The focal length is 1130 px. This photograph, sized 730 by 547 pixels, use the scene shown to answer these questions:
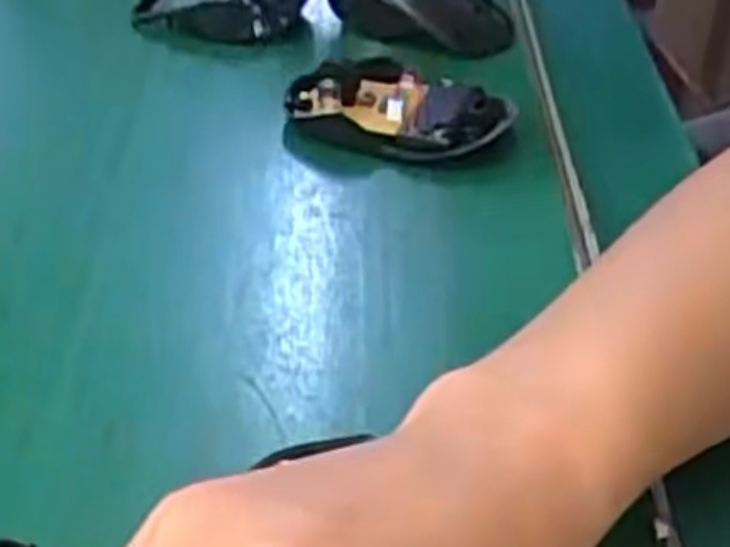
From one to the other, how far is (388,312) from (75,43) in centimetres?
41.3

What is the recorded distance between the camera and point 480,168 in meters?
0.459

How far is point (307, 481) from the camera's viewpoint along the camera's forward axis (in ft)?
0.654

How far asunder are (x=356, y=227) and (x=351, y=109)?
76 mm

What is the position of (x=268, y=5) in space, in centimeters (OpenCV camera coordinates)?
(-4.7, -12.9, 55.6)

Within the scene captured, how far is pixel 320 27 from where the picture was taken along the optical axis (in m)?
0.576

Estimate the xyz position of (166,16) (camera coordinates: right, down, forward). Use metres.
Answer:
(-0.098, -0.126, 0.561)

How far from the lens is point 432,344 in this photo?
0.444 metres

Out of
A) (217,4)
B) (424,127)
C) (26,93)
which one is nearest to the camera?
(424,127)

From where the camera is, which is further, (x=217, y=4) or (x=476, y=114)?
(x=217, y=4)

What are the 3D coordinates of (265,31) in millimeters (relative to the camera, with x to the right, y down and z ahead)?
(-49, -117, 558)

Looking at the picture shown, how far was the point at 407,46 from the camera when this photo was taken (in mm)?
545

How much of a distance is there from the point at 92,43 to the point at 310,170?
1.108 feet

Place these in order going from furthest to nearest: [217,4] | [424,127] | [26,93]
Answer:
[26,93] → [217,4] → [424,127]

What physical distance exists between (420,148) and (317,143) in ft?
0.144

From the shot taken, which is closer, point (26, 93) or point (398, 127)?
point (398, 127)

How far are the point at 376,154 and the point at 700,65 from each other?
35.35 inches

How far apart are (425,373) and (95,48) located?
1.319ft

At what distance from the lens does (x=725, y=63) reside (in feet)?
4.193

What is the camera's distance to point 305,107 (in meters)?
0.486

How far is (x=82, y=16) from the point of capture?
2.450ft

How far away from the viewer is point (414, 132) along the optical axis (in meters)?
0.468
